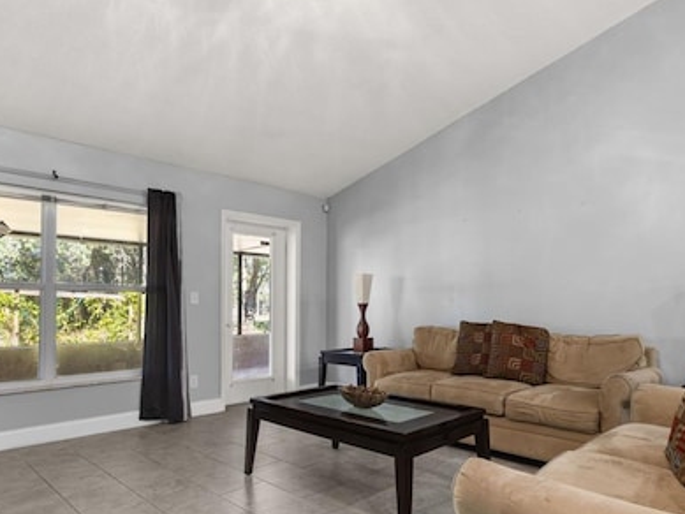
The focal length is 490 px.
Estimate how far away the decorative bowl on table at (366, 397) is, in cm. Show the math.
Edges: (340, 393), (387, 397)
Physical span ≈ 27.5 cm
Apparent span = √((387 - 340)² + (397 - 393)²) = 47 px
Depth = focal length × physical span / apparent span = 490 × 27.5 / 47 = 286.7 cm
